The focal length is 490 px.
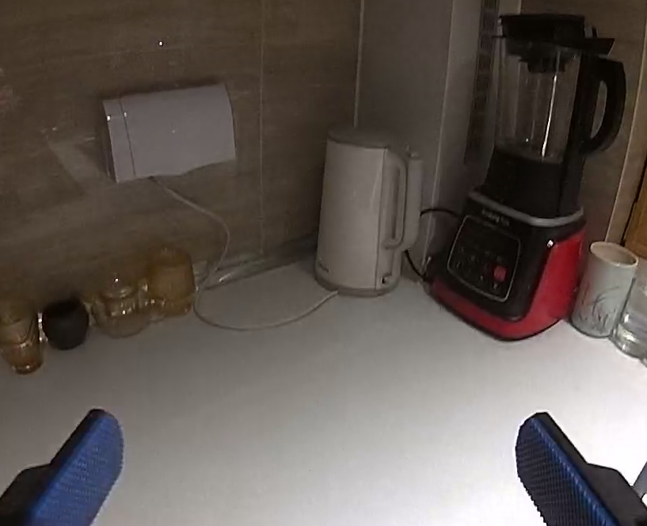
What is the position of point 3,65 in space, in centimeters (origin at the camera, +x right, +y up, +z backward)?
(-40.1, 25.6, -48.3)

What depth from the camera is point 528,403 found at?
578mm

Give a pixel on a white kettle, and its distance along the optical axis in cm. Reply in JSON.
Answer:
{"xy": [362, 212], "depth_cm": 74.7}

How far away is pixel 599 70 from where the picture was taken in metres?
0.547

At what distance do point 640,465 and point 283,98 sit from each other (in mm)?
757

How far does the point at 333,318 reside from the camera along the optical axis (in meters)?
0.742

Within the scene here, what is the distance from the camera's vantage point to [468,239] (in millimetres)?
733

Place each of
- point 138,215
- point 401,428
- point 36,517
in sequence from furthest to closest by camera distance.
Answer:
point 138,215 > point 401,428 > point 36,517

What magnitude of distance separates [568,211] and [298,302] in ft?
1.474

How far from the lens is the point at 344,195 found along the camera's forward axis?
751 millimetres

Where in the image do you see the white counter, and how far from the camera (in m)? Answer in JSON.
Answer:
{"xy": [294, 484], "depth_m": 0.464}

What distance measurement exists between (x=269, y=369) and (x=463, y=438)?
0.265 meters

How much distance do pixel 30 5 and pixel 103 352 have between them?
49.0cm

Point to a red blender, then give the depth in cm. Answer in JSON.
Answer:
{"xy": [526, 239], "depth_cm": 65.6}

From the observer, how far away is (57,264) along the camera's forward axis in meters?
0.637

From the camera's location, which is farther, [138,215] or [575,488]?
[138,215]

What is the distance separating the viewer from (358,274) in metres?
0.790

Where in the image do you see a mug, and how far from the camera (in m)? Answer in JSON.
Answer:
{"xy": [603, 287], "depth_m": 0.677}

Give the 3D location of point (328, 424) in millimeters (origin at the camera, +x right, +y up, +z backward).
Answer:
(6, -188, -545)

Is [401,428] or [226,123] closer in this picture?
[401,428]

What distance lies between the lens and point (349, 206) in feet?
2.463
